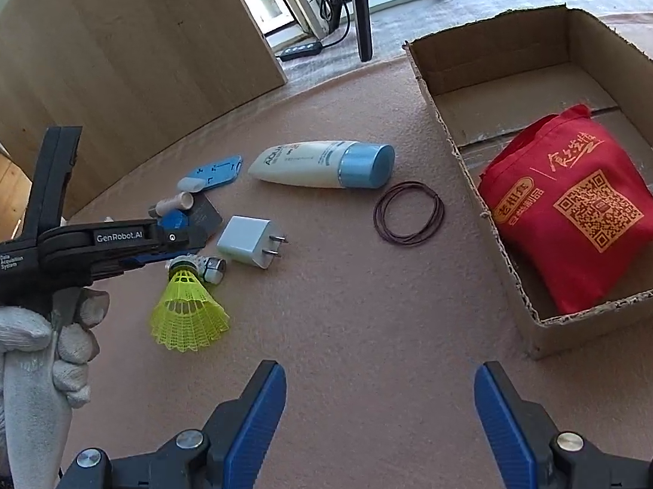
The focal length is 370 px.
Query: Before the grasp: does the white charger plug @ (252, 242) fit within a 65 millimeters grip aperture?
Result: Yes.
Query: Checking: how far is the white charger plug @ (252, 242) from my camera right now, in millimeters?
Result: 275 millimeters.
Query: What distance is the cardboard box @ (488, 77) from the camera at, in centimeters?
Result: 29.5 centimeters.
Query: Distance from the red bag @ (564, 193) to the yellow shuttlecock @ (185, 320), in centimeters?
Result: 26.4 centimeters.
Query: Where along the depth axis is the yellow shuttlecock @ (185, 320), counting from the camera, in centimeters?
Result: 24.8 centimeters.
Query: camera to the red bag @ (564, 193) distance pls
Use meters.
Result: 0.169 meters.
